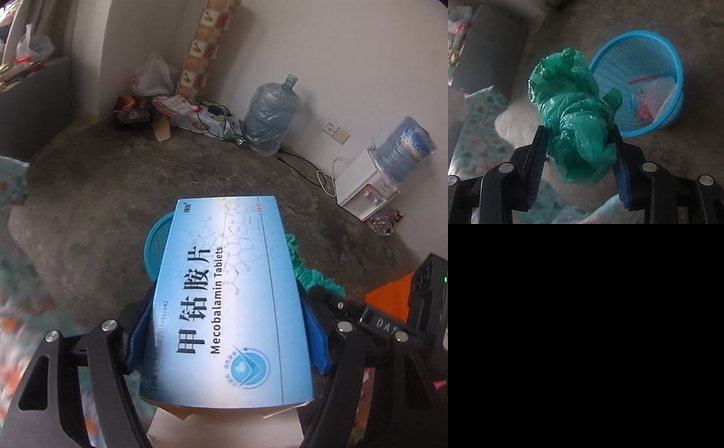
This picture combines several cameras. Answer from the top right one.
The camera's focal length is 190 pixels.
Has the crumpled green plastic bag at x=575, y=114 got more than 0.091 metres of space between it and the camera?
Yes
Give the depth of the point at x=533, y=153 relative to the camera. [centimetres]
About 9 centimetres
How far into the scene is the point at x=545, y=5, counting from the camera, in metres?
About 1.12 metres
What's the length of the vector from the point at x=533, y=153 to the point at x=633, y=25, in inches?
About 29 inches
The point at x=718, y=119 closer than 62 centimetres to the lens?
Yes
